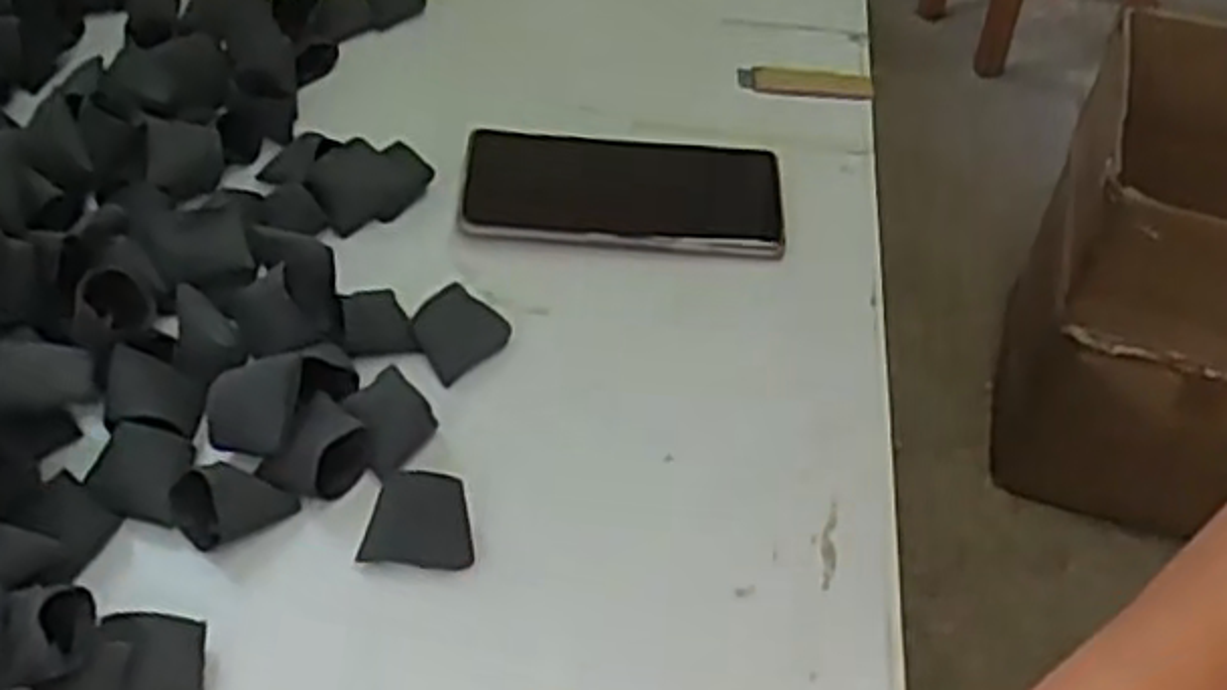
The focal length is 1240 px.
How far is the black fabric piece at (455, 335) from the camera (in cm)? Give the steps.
Edges: (433, 371), (506, 319)
Real size across the line of sight ≈ 4.0 cm
Size in pixels = √((506 − 433)² + (371 − 319)²) = 90 px
Distance from the camera = focal length × real size ÷ size in pixels = 1240 × 4.0 ÷ 90 = 55.1 cm
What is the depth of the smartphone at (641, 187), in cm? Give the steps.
Edges: (463, 181), (782, 204)
Real size across the line of sight ≈ 16.2 cm
Size in pixels = √((782 − 463)² + (204 − 181)²) = 320 px
Distance from the camera = focal length × real size ÷ size in pixels = 1240 × 16.2 ÷ 320 = 62.8 cm
